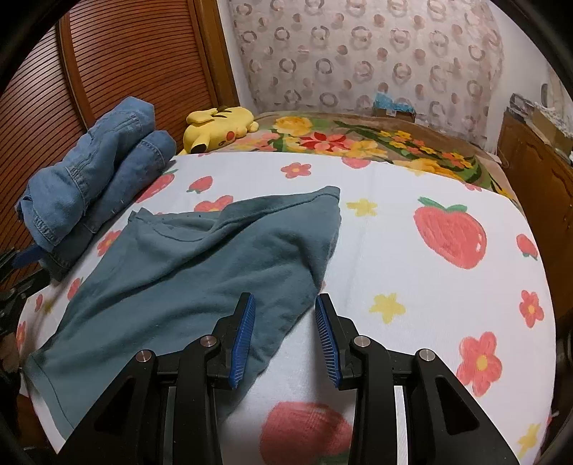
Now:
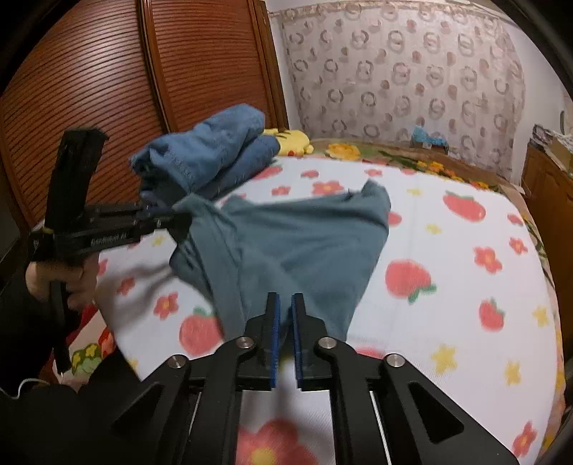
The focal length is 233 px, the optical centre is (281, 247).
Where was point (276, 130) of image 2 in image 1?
[215, 109]
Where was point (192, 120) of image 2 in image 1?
hidden
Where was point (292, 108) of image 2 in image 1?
[241, 83]
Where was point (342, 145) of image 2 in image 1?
[291, 119]
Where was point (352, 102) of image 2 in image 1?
[306, 70]
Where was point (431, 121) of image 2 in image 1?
[395, 86]
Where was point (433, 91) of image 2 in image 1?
[398, 56]
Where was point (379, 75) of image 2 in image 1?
[336, 40]
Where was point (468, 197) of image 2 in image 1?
[458, 209]
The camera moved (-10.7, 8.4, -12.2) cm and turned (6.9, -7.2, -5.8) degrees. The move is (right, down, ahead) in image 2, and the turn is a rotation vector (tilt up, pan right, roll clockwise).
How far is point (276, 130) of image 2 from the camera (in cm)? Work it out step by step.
Match in image 1: (215, 109)
Lens distortion: too large to triangulate
Depth by eye ~ 131.9 cm
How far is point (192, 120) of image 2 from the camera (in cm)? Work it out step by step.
Match in image 1: hidden, so can't triangulate
Depth by eye ~ 87.0 cm
